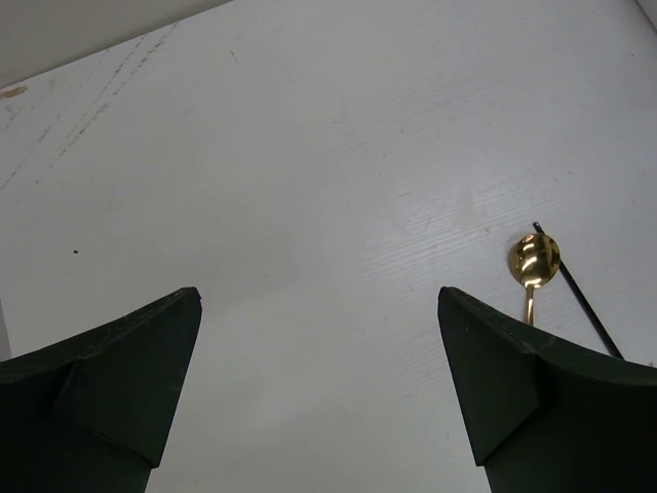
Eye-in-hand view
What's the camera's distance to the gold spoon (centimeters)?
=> 34.5
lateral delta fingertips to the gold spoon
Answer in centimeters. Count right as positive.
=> 18.2
